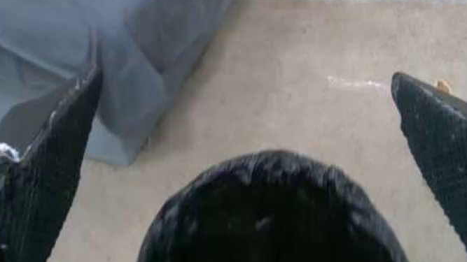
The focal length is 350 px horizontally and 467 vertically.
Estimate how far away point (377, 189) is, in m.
0.64
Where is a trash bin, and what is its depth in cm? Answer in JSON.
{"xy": [271, 228], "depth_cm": 39.7}
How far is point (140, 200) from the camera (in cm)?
72.8
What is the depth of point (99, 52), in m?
0.65
